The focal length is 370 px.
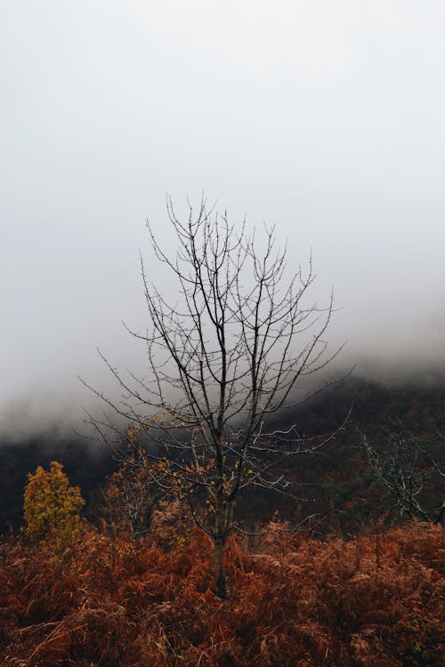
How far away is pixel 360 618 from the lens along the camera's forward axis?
418 cm

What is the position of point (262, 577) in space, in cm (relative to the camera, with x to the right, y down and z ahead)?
(57, 341, 521)

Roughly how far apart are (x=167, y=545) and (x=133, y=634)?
10.8 feet

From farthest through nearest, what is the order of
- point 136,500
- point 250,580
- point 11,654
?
point 136,500
point 250,580
point 11,654

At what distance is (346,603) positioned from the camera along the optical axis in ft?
14.2

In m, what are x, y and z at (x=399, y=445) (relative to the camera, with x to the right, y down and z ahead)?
(8.40, 5.31, 17.73)

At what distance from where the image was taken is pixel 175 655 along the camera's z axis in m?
3.65

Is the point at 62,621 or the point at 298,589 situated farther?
the point at 298,589

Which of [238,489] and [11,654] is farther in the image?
[238,489]

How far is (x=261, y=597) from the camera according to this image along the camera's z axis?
457 centimetres

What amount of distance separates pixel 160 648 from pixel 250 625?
1.05m

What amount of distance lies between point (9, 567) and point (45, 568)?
1.53 feet

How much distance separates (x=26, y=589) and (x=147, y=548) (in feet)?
6.94

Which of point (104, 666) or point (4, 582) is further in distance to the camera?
point (4, 582)

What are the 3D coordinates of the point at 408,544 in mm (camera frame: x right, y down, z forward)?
(3236, 3686, 6504)

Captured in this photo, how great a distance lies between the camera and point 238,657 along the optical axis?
11.9 feet

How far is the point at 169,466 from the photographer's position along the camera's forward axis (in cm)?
538

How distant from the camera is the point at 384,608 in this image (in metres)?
4.28

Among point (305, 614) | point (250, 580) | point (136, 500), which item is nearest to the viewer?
point (305, 614)

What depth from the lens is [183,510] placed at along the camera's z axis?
9922 mm

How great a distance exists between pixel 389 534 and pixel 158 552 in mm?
4768

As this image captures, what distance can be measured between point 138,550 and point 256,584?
2.08m

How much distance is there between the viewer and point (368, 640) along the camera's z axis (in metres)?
3.83
